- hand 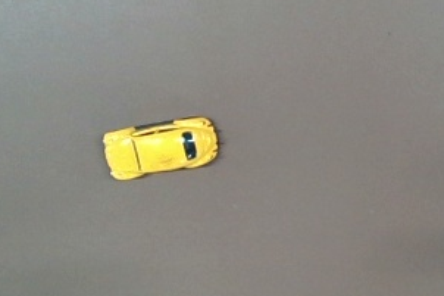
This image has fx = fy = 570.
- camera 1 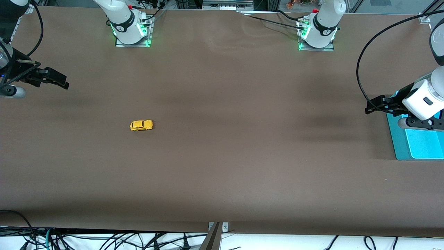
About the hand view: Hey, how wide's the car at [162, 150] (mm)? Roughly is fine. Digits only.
46
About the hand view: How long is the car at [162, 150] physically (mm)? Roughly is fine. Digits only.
107
